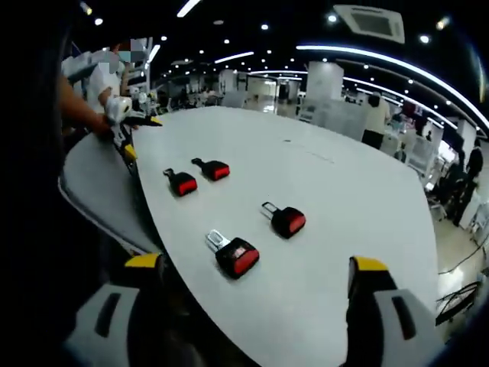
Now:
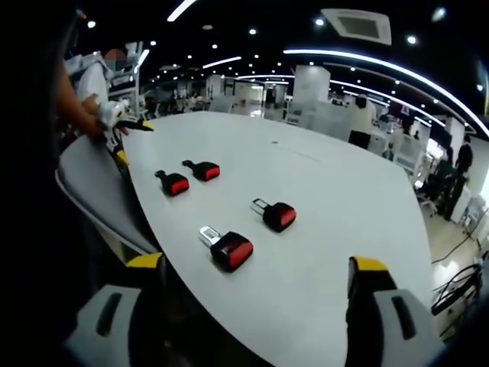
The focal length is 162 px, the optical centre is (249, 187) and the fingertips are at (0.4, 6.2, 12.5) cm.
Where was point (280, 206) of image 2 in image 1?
[289, 210]
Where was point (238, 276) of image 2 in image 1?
[243, 282]
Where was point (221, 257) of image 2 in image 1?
[226, 263]
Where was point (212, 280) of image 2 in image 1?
[216, 287]
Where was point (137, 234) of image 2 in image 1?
[144, 236]
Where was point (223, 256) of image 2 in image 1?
[228, 263]
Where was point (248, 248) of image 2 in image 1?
[254, 255]
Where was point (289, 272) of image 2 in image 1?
[296, 278]
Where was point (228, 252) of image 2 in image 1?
[234, 259]
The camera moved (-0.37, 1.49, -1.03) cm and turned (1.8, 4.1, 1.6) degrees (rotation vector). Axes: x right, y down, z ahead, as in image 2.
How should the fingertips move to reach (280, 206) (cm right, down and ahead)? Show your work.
Same point in image 1: (289, 210)
Lens distortion: small
With the camera's turn undone = (289, 210) rotated by (-1.8, -4.1, -1.6) degrees = (278, 214)
Disparity in y = 214 − 206 = 8 px, too small to triangulate
Depth by eye ≈ 29.4 cm
Right of the camera = (x − centre x) × depth ÷ focal length = (280 − 249) × 29.4 ÷ 162 = 5.6 cm
Down from the camera = (y − centre y) × depth ÷ focal length = (206 − 187) × 29.4 ÷ 162 = 3.4 cm
Offset = (right, down, depth) − fingertips = (5.6, 3.4, 29.4) − (0.4, 6.2, 12.5) = (5.2, -2.8, 16.9) cm
If I closed now, would that point be between the fingertips? no
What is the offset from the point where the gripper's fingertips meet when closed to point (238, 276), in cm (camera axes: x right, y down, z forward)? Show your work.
Same point in image 1: (243, 282)
Lens distortion: too large to triangulate
Depth by eye ≈ 19.9 cm
Right of the camera ≈ -1.5 cm
Down from the camera ≈ 12.3 cm
Offset = (right, down, depth) − fingertips = (-1.5, 12.3, 19.9) − (0.4, 6.2, 12.5) = (-1.9, 6.1, 7.4) cm
If I closed now, would that point be between the fingertips? no
